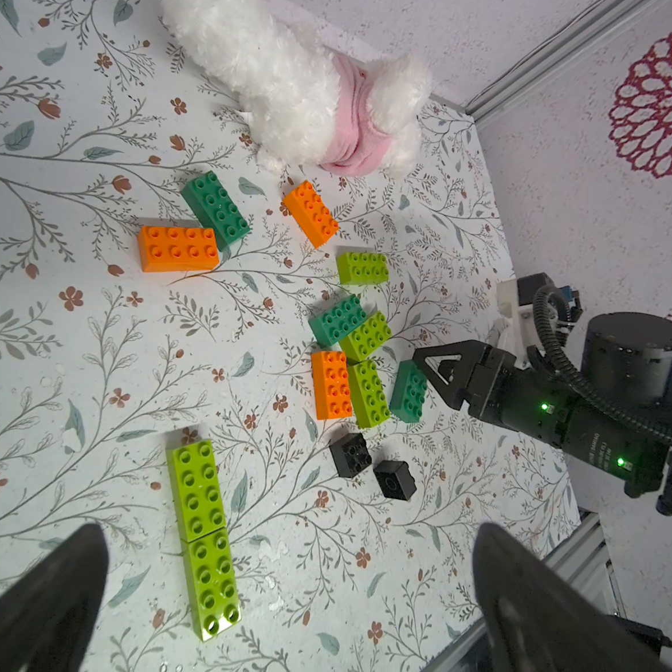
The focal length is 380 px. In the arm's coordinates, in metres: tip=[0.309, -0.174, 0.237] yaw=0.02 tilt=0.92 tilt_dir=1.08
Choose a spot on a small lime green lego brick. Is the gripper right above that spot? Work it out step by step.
Small lime green lego brick: at (194, 479)
Spot straight below the gripper: (122, 481)
Error right in the picture ≈ 0.048 m
Error up in the picture ≈ 0.001 m
Picture right, in the arm's axes = (cos(yaw), sin(yaw)) = (cos(0.02), sin(0.02)) = (1.000, 0.020)
Picture up, in the arm's axes = (-sin(yaw), cos(yaw)) = (-0.020, 1.000)
Move = error right × picture right + error up × picture up = 0.048 × (1.000, 0.020) + 0.001 × (-0.020, 1.000) = (0.048, 0.002) m
Target = tip + move = (0.309, -0.174) + (0.048, 0.002) = (0.357, -0.172) m
Length of the move = √(0.048² + 0.002²) = 0.048 m
Lined up (within 0.02 m)? 0.048 ≥ 0.02, so no
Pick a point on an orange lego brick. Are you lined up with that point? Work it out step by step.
Orange lego brick: at (171, 248)
Spot straight below the gripper: (122, 481)
Error right in the picture ≈ 0.013 m
Error up in the picture ≈ 0.173 m
Picture right, in the arm's axes = (cos(yaw), sin(yaw)) = (cos(0.02), sin(0.02)) = (1.000, 0.020)
Picture up, in the arm's axes = (-sin(yaw), cos(yaw)) = (-0.020, 1.000)
Move = error right × picture right + error up × picture up = 0.013 × (1.000, 0.020) + 0.173 × (-0.020, 1.000) = (0.010, 0.173) m
Target = tip + move = (0.309, -0.174) + (0.010, 0.173) = (0.319, -0.001) m
Length of the move = √(0.010² + 0.173²) = 0.173 m
Lined up (within 0.02 m)? 0.173 ≥ 0.02, so no
